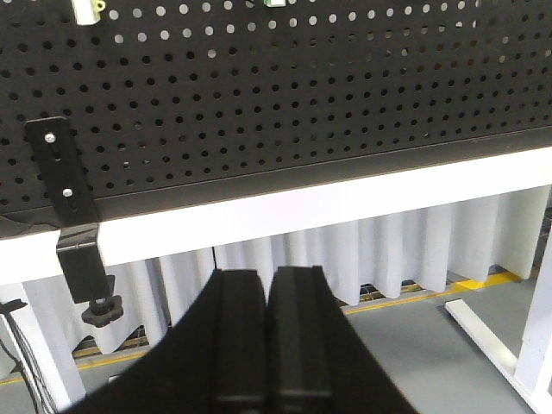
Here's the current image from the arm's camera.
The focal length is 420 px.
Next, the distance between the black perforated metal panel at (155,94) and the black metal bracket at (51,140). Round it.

around 0.08 metres

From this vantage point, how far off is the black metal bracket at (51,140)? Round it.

around 0.32 metres

